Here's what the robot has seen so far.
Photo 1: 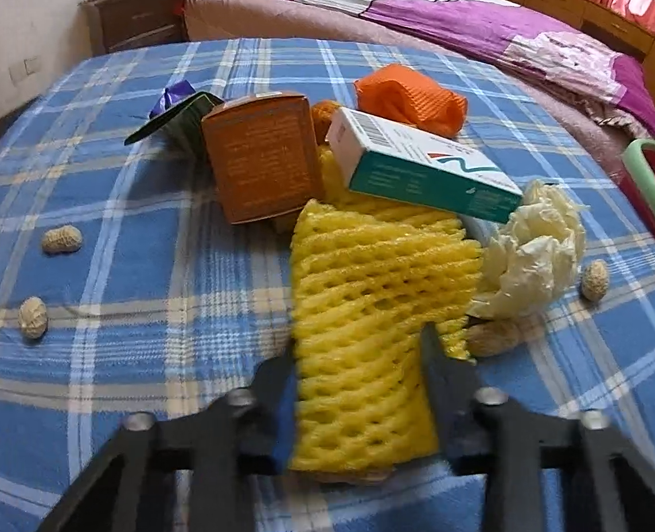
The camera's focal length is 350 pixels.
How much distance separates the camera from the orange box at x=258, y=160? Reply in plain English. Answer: The depth is 0.137 m.
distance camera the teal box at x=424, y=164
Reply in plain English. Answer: About 0.130 m from the camera.
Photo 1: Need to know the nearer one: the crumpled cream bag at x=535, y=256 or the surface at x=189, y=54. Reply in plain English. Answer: The crumpled cream bag at x=535, y=256, by the look of it.
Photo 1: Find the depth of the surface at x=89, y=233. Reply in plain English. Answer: The camera is 0.160 m from the surface at x=89, y=233.
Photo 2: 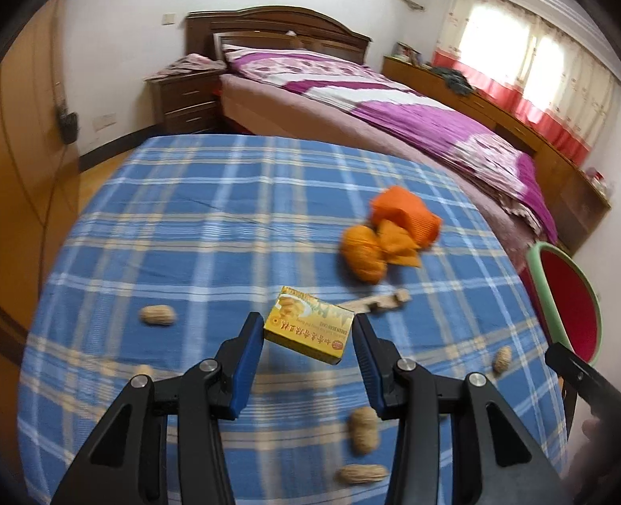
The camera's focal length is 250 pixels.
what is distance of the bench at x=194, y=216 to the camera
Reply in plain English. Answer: Its depth is about 0.220 m.
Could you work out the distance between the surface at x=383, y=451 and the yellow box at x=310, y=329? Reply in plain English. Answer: The distance is about 0.104 m.
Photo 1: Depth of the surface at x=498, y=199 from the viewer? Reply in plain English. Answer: Estimated at 0.147 m.
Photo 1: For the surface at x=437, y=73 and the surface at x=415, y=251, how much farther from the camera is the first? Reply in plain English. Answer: Roughly 0.203 m farther from the camera.
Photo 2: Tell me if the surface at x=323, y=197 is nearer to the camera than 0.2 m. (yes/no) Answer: No
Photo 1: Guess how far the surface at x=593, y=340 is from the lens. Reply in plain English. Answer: About 0.141 m.
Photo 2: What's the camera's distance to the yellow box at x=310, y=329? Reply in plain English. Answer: Around 0.112 m.
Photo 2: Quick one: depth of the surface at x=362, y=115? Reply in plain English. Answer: Its depth is about 0.839 m.
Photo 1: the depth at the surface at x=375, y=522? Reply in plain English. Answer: Somewhere near 0.096 m.
